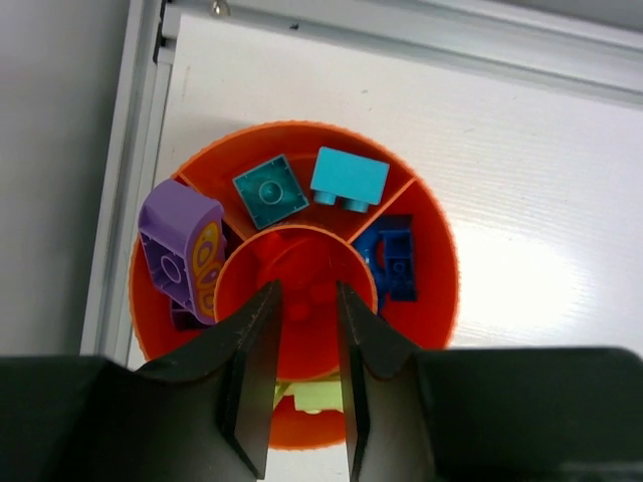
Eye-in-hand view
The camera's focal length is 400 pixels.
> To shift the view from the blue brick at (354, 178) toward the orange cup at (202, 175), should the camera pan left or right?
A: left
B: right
A
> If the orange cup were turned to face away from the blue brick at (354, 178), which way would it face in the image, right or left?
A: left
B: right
A
